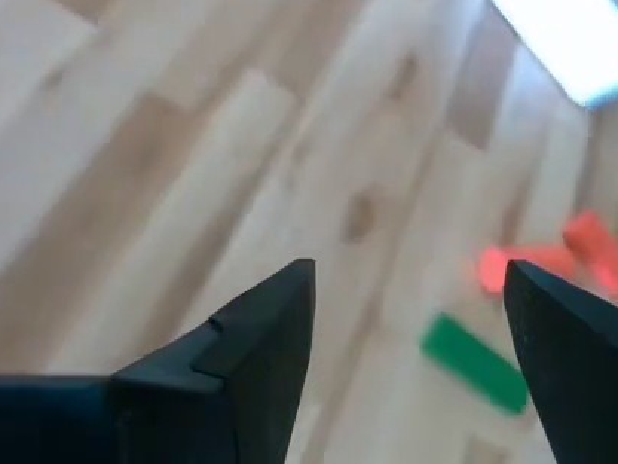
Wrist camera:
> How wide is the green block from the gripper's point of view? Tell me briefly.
roughly 26 millimeters
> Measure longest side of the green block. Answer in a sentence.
I'd say 77 millimeters.
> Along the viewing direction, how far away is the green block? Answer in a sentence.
The depth is 298 millimeters.
